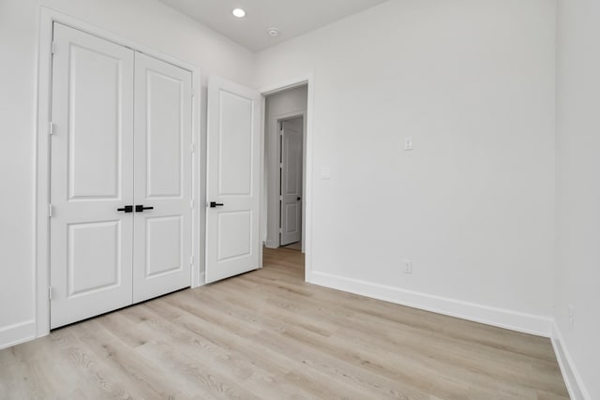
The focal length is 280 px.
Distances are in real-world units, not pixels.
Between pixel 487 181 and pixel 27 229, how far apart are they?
3.53 m

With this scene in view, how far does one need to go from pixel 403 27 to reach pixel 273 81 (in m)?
1.67

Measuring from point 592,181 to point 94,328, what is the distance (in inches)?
129

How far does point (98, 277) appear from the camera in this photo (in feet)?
7.78

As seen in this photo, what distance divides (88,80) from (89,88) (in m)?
0.07

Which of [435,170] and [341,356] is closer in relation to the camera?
[341,356]

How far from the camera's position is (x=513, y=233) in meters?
2.21

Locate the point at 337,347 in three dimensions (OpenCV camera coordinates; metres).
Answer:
(0.25, 1.01, 1.93)

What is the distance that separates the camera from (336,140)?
315cm

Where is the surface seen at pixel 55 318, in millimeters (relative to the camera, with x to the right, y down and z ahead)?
(-1857, 898, 2133)

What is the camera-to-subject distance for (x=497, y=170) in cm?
226

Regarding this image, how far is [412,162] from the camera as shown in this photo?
2650 mm

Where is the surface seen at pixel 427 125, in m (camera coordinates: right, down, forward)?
(1.16, -0.69, 2.56)

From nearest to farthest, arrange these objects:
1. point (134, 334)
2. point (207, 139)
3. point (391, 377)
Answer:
point (391, 377) → point (134, 334) → point (207, 139)

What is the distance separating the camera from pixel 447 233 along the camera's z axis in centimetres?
248

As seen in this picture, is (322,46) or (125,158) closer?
(125,158)

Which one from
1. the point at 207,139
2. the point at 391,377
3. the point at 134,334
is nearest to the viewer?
the point at 391,377

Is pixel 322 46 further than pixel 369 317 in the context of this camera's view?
Yes

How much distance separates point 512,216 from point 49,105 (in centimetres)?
363

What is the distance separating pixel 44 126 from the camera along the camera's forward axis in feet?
6.74

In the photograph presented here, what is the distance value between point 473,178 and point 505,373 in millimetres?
1414

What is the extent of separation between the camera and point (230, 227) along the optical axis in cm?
341

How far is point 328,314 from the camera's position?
97.0 inches
